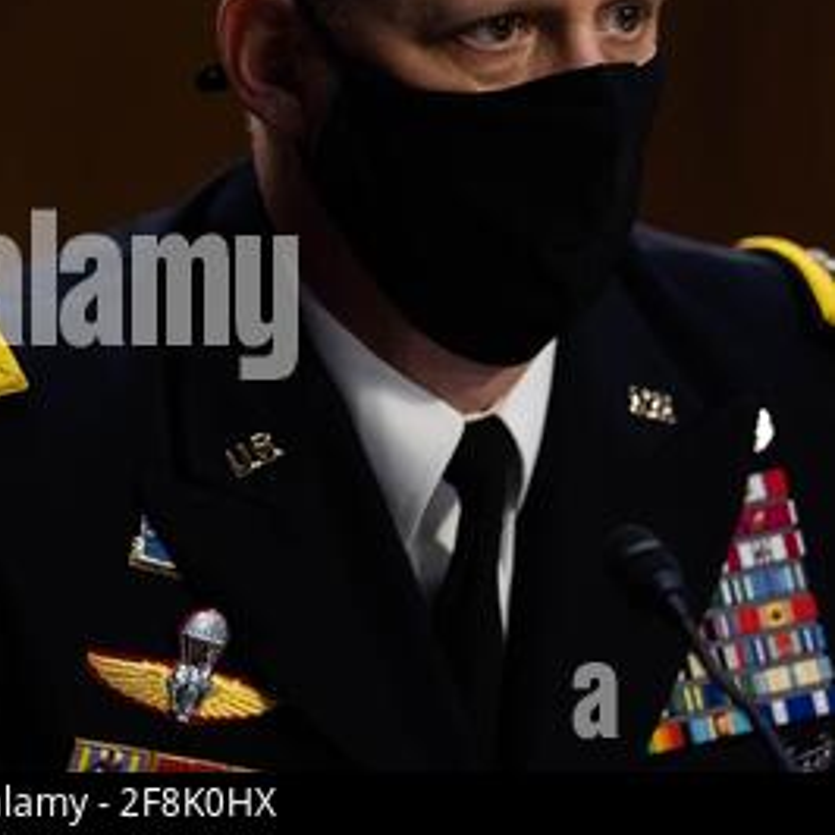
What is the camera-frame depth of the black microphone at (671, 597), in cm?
443.2
